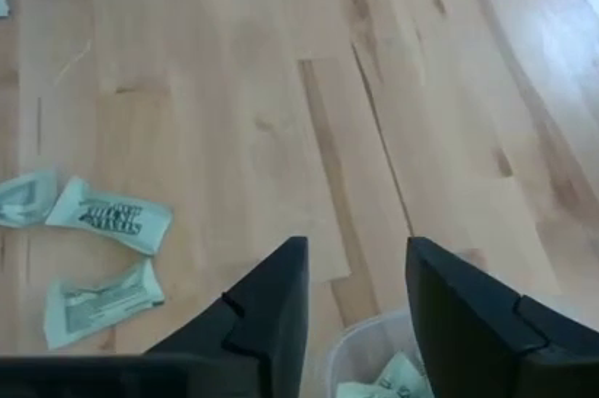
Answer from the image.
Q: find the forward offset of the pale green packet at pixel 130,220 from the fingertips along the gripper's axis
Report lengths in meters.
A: About 0.144 meters
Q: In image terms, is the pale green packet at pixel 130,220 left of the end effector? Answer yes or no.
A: Yes
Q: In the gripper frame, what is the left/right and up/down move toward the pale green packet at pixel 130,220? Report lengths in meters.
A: Left 0.119 meters / down 0.057 meters
